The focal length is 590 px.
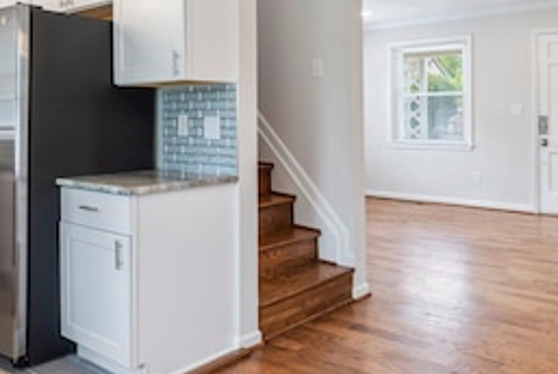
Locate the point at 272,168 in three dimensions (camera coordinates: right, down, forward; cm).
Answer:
(-4, -15, 431)

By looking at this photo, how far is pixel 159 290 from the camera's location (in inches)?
108

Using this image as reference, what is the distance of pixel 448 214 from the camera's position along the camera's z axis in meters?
7.05

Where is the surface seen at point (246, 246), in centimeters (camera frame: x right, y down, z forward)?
(-16, 30, 312)

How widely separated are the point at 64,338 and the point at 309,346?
1240 mm

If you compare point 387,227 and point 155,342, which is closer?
point 155,342

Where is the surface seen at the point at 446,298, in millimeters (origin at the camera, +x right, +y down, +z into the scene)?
(1122, 727, 3966)

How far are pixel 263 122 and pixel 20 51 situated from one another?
1.93m

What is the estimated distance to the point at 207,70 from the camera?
2856 millimetres

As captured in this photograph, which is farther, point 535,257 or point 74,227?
point 535,257

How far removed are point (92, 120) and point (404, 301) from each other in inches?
89.7

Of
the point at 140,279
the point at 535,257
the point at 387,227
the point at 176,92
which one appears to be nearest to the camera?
the point at 140,279

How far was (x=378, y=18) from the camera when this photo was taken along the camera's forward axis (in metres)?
7.73

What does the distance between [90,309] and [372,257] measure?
2811mm

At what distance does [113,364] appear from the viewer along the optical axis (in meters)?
2.83

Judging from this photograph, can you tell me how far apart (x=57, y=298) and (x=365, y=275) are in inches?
82.4

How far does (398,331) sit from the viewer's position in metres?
3.41

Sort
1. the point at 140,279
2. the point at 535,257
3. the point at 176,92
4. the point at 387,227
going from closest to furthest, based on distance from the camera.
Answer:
the point at 140,279 → the point at 176,92 → the point at 535,257 → the point at 387,227

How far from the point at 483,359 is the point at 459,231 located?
10.5 ft

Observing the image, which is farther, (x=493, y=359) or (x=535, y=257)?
(x=535, y=257)

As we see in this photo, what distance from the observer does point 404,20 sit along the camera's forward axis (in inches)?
305

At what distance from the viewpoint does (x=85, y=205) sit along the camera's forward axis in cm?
283

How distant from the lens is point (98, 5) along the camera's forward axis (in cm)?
319
